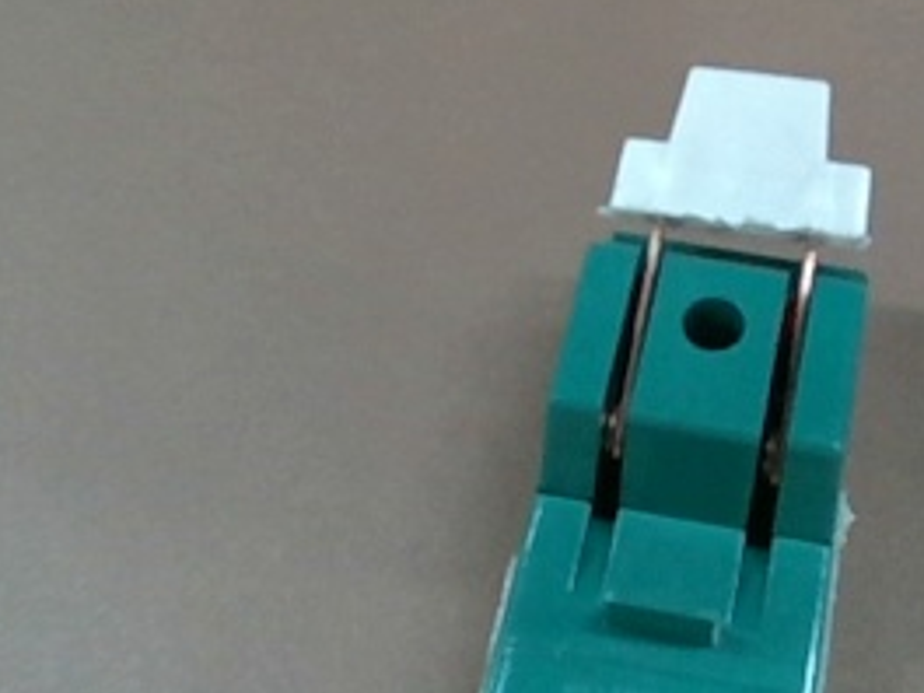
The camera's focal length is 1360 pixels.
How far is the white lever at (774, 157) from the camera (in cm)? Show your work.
True size: about 3.6 cm
Edges: (630, 138), (870, 170)
Size in the image = sqrt((870 - 630)^2 + (170 - 138)^2) = 242 px
Distance from the camera = focal length * true size / size in the image = 1360 * 3.6 / 242 = 20.2 cm
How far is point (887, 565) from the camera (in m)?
0.219
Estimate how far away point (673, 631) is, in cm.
17.9
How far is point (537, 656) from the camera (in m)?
0.180
